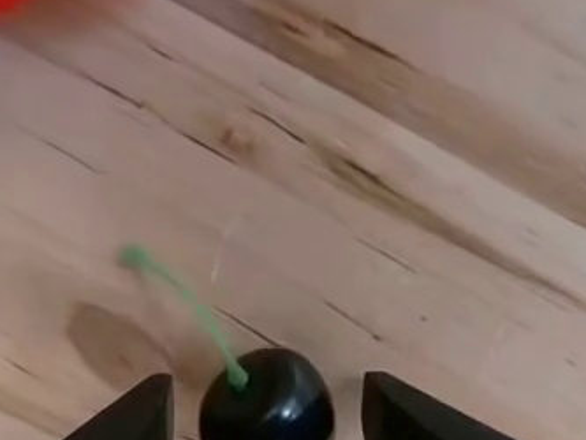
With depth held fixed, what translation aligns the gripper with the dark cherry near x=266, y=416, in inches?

0.1 left and 0.0 down

